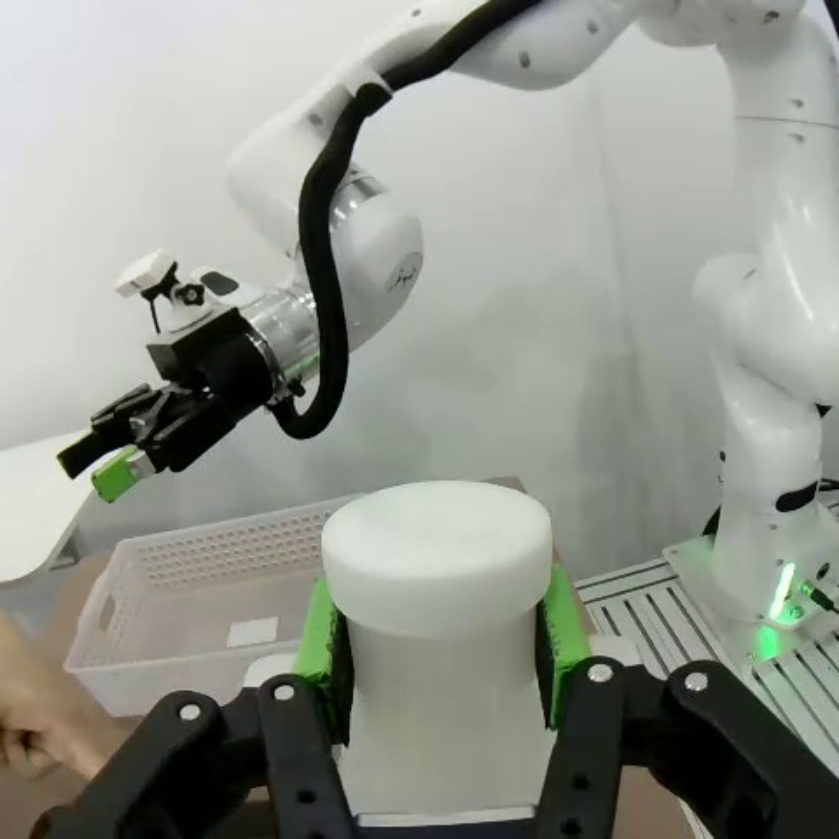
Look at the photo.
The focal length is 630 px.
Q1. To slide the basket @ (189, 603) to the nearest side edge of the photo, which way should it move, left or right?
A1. Left.

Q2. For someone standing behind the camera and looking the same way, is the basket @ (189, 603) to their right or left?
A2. Left.

